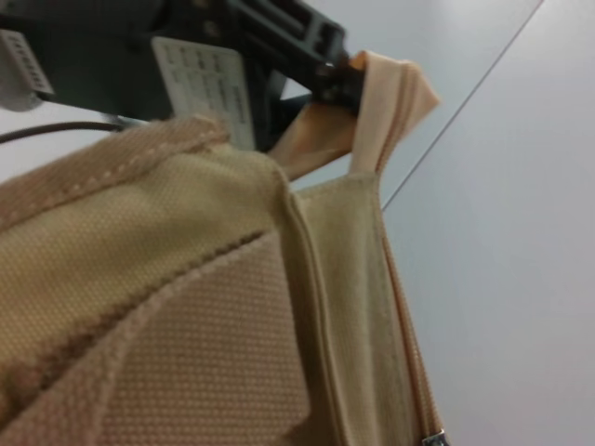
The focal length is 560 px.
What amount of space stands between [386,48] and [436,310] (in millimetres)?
353

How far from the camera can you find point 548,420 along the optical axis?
1.360ft

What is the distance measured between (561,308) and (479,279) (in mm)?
69

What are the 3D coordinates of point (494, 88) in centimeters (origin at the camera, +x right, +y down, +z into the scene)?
(20.0, -14.3, 59.7)

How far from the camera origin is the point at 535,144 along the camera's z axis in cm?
54.4

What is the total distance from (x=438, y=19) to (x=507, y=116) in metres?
0.18

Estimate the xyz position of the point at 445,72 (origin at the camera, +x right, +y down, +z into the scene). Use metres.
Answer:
(0.159, -0.170, 0.634)

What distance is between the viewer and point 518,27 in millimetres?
627

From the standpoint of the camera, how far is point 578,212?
19.37 inches

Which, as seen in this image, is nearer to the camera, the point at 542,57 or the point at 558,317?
the point at 558,317

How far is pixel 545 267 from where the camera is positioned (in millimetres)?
477

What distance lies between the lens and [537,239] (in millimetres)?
493

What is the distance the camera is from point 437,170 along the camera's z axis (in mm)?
570

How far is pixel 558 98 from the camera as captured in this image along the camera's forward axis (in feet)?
1.84

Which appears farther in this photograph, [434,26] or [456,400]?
[434,26]

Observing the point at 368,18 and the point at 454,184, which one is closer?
the point at 454,184

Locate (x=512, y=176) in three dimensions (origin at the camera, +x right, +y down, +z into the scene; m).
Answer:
(0.197, -0.046, 0.535)

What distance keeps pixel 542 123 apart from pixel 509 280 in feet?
0.56

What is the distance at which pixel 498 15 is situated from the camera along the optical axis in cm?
64.8

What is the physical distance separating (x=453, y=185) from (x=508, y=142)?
0.07m

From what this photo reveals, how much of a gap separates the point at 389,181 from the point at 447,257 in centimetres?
11.0
